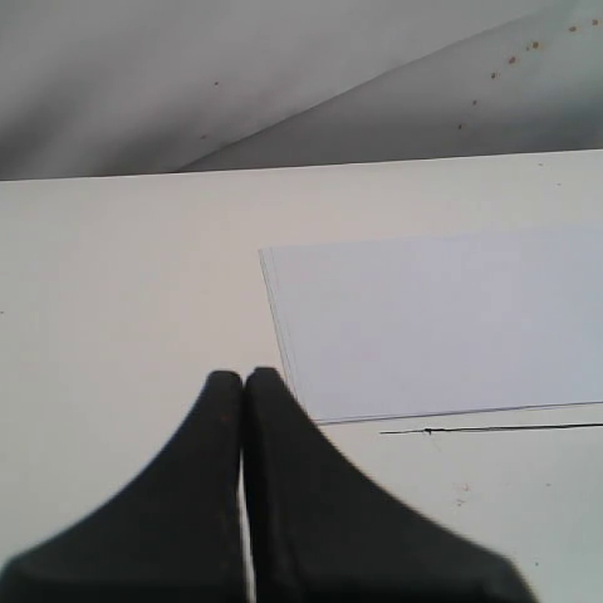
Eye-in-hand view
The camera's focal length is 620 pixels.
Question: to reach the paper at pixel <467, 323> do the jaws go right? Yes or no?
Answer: Yes

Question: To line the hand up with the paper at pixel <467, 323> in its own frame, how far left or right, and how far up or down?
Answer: The sideways and vertical offset from the gripper's axis to the paper at pixel <467, 323> is 16.3 cm to the right and 11.7 cm down.

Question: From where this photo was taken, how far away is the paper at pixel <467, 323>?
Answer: The camera is 44.5 cm from the paper at pixel <467, 323>.

